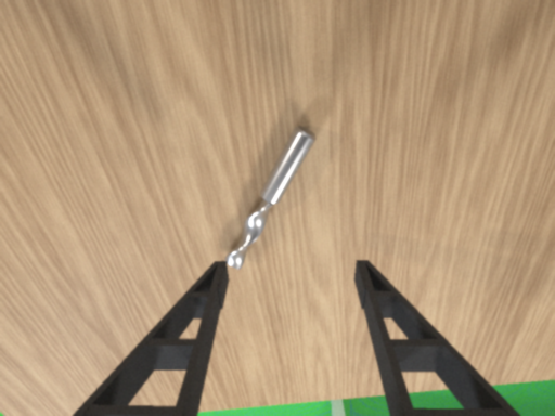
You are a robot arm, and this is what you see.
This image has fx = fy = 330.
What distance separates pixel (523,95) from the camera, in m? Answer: 0.133 metres.
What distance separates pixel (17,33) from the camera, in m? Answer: 0.116 metres.
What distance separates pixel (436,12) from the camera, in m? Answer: 0.117 metres.
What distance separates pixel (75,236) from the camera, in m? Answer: 0.162 metres.
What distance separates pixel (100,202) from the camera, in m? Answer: 0.153 metres.
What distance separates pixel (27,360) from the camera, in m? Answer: 0.212 metres.
